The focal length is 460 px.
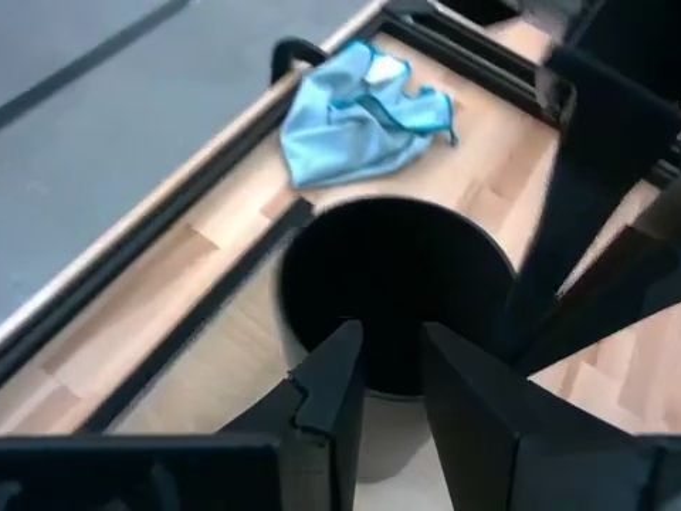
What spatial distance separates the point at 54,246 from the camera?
1.262 m

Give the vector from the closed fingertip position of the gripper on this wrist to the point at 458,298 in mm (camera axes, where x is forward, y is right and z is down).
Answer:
(62, 32, -4)

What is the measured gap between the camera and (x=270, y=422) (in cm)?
6.1

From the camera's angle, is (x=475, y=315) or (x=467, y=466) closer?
(x=467, y=466)

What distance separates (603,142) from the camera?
0.095 m

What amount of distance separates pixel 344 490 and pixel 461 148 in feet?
1.750

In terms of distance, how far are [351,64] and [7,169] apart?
50.82 inches

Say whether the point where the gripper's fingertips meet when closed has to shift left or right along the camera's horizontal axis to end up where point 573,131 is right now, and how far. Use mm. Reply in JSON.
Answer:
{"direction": "right", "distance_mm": 37}

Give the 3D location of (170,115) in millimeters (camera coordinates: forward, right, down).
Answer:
(1539, -563, -464)

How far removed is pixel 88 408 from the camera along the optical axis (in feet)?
1.199

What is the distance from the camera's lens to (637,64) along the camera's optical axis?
0.091 m

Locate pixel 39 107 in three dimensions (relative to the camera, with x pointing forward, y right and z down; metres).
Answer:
(1.486, -0.965, -0.475)

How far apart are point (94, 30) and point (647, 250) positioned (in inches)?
79.52

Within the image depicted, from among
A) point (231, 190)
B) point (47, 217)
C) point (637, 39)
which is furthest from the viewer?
point (47, 217)

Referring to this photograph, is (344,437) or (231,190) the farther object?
(231,190)

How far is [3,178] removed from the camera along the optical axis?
1345mm

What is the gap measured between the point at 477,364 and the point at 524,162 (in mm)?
533

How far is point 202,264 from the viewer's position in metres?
0.435

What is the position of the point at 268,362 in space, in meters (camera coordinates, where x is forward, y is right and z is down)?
(0.256, -0.040, 0.060)

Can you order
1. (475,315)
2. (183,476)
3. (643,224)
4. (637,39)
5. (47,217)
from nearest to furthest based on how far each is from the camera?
(183,476), (637,39), (643,224), (475,315), (47,217)

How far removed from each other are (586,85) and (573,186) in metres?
0.022

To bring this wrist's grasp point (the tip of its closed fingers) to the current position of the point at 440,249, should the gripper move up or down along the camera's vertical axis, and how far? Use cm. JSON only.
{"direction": "up", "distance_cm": 2.3}

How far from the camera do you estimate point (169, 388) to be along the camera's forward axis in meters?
0.241

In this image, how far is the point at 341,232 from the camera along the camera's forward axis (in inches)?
6.31

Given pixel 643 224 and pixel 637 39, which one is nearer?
pixel 637 39

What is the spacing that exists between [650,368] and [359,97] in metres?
0.412

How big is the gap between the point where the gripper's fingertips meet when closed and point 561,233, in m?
0.047
